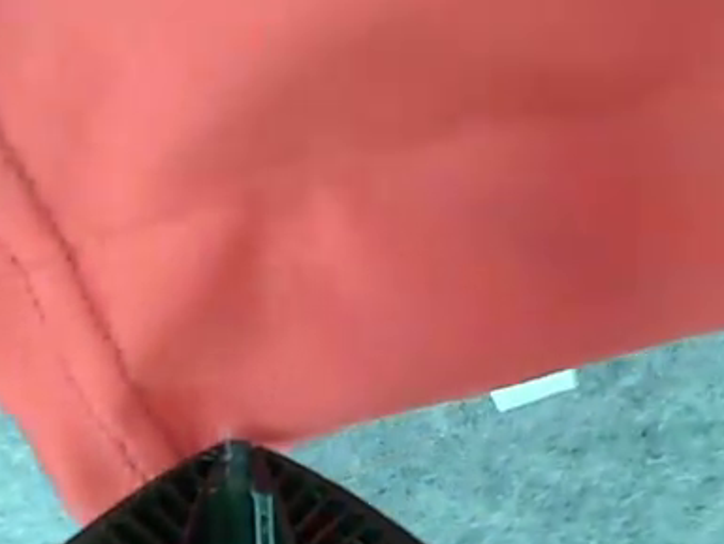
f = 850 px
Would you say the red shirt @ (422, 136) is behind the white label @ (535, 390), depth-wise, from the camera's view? No
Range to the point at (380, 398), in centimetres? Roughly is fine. It's about 15 cm away.
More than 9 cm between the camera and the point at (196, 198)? Yes
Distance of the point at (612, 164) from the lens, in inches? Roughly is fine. Its depth is about 5 in.
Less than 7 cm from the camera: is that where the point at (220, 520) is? No
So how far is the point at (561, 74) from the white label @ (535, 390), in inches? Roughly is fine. About 2 in apart.
